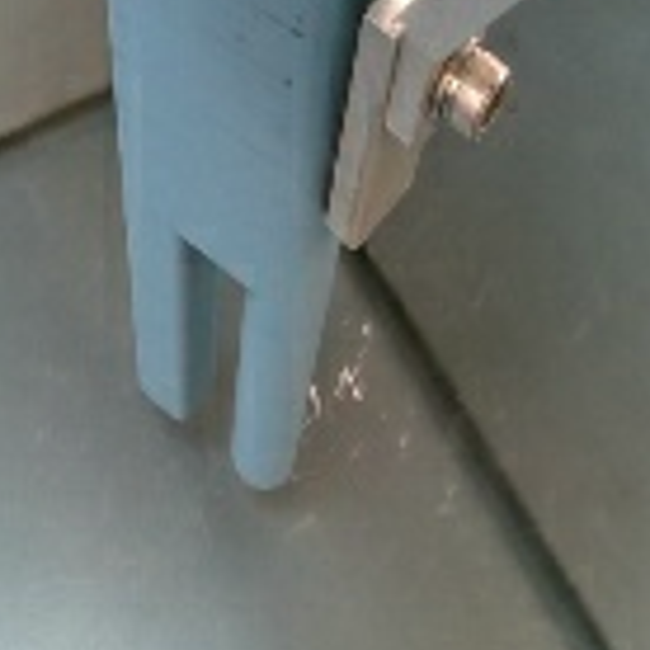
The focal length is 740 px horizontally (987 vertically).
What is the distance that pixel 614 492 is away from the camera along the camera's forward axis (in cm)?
23.8

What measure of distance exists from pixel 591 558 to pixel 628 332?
0.170 feet

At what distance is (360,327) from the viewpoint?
0.927 ft

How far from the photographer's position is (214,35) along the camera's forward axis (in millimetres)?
125

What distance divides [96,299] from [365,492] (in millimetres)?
111

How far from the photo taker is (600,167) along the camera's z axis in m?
0.25

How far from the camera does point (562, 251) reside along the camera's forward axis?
0.25m

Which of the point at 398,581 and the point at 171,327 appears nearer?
the point at 171,327

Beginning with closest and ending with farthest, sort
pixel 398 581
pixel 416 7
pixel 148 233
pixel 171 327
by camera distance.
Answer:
pixel 416 7 < pixel 148 233 < pixel 171 327 < pixel 398 581

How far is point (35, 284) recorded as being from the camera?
26.9cm

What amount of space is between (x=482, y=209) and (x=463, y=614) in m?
0.10

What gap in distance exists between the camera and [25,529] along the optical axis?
233 millimetres

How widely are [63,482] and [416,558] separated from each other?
11.7 centimetres

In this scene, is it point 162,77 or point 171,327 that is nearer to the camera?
point 162,77

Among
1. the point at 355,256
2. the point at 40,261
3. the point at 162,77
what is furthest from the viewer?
the point at 355,256

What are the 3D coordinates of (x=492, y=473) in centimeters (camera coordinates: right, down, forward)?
(5.5, 3.7, 26.6)

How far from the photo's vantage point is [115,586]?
0.758ft

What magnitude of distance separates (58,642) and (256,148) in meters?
0.15

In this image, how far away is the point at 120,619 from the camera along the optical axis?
227 millimetres

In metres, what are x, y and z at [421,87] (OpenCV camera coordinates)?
(0.014, -0.026, 0.108)

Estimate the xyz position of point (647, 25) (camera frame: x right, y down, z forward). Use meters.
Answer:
(0.100, -0.071, 0.243)

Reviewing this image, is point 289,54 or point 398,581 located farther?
point 398,581

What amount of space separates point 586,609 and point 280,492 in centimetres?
9.5
